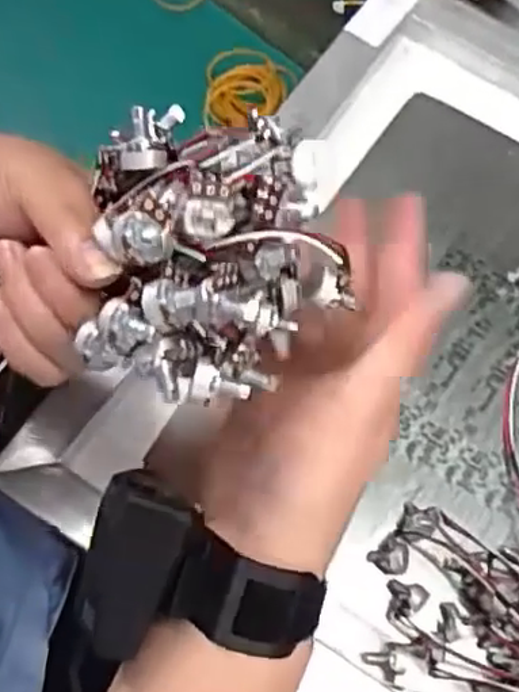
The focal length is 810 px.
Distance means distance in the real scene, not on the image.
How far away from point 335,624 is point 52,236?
0.242m

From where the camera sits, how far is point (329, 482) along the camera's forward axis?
0.290 m

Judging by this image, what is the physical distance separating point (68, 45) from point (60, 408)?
255mm

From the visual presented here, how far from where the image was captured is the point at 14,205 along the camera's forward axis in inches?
11.69

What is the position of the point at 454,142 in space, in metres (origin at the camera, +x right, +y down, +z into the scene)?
(0.124, -0.128, 0.546)

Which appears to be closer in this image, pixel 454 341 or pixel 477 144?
pixel 454 341

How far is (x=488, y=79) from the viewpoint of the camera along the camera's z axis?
54.6cm

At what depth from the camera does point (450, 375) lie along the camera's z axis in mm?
471

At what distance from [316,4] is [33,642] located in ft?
1.525

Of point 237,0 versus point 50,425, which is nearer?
point 50,425

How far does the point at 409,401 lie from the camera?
1.523ft

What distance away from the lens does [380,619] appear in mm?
419

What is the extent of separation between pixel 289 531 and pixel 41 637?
310mm

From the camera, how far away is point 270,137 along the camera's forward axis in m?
0.298

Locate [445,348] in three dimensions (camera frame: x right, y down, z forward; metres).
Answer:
(0.108, 0.003, 0.484)

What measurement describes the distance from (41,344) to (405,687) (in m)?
0.249

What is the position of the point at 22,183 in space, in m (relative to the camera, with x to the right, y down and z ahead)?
(-0.084, -0.056, 0.293)

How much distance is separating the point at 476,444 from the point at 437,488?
0.034m

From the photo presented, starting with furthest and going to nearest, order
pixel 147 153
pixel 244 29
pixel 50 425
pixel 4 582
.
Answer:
pixel 244 29, pixel 4 582, pixel 50 425, pixel 147 153

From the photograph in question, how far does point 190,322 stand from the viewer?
268mm

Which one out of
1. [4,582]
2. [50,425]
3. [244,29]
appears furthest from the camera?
[244,29]

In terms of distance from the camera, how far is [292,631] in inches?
11.47

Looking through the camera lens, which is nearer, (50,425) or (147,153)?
(147,153)
